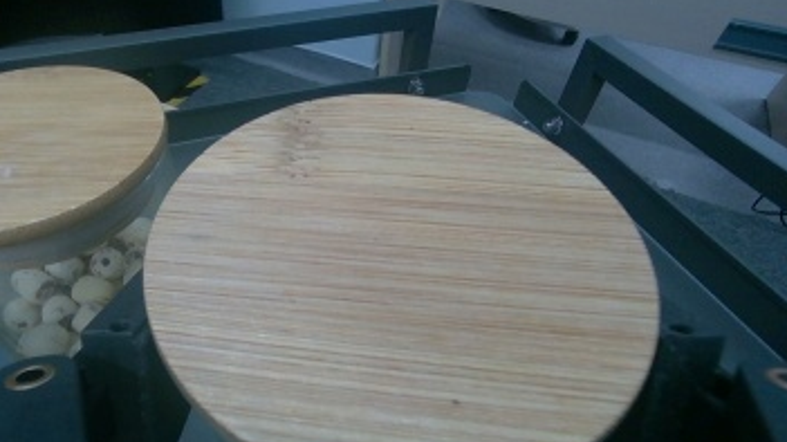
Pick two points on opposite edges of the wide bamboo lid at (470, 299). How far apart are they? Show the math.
Physical span ≈ 7.1 cm
Endpoints: (146, 299), (658, 299)
Span in pixels = 658 − 146 = 512 px
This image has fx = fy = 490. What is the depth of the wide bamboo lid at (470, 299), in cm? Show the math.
Distance = focal length × physical span ÷ span in pixels = 490 × 7.1 ÷ 512 = 6.8 cm
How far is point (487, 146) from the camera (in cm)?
8.8
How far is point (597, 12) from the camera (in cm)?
128.2
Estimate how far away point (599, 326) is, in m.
0.065
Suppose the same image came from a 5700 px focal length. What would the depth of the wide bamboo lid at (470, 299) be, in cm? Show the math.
Distance = focal length × physical span ÷ span in pixels = 5700 × 7.1 ÷ 512 = 79.0 cm
